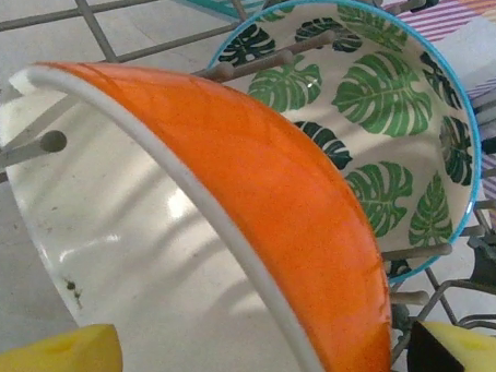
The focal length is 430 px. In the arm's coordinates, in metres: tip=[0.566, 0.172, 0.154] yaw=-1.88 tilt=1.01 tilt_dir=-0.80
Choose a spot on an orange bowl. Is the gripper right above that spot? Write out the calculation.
Orange bowl: at (274, 203)
Spot straight below the gripper: (265, 345)
Offset right in the image ≈ -0.016 m (measured parallel to the ground, though from here the point appears right of the landing spot)
Offset up in the image ≈ 0.022 m
Image right, in the arm's axes = (cos(yaw), sin(yaw)) = (cos(-1.88), sin(-1.88)) = (-0.304, -0.953)
Image up, in the arm's axes = (-sin(yaw), cos(yaw)) = (0.953, -0.304)
Move = offset right × image right + offset up × image up = -0.016 × (-0.304, -0.953) + 0.022 × (0.953, -0.304) = (0.026, 0.009) m
New position = tip + move = (0.566, 0.172) + (0.026, 0.009) = (0.592, 0.181) m
Length of the move = √(0.026² + 0.009²) = 0.028 m
Lined up (within 0.02 m)? 0.028 ≥ 0.02, so no
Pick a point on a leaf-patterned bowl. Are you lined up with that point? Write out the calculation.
Leaf-patterned bowl: at (384, 106)
Spot straight below the gripper: (265, 345)
Offset right in the image ≈ 0.086 m
Offset up in the image ≈ 0.104 m
Image right, in the arm's axes = (cos(yaw), sin(yaw)) = (cos(-1.88), sin(-1.88)) = (-0.304, -0.953)
Image up, in the arm's axes = (-sin(yaw), cos(yaw)) = (0.953, -0.304)
Move = offset right × image right + offset up × image up = 0.086 × (-0.304, -0.953) + 0.104 × (0.953, -0.304) = (0.073, -0.114) m
New position = tip + move = (0.566, 0.172) + (0.073, -0.114) = (0.639, 0.058) m
Length of the move = √(0.073² + (-0.114)²) = 0.135 m
Lined up (within 0.02 m)? 0.135 ≥ 0.02, so no
